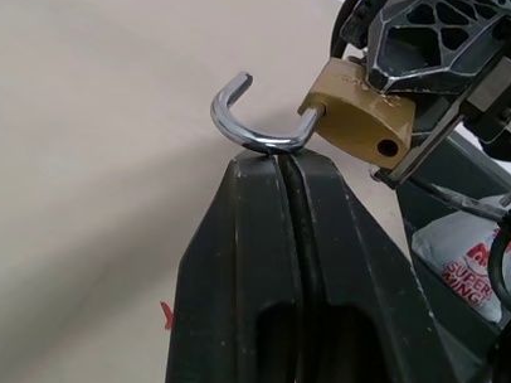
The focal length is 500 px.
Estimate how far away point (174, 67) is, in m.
0.371
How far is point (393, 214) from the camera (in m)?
0.389
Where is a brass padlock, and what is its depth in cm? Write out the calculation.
Position in the image: (359, 114)
Edge pixels: (313, 83), (410, 147)
Apparent size = sqrt((410 - 313)^2 + (147 - 83)^2) = 116 px
Physical size ≈ 2.5 cm
Depth = focal length * physical size / apparent size = 500 * 2.5 / 116 = 10.8 cm
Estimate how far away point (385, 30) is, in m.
0.122
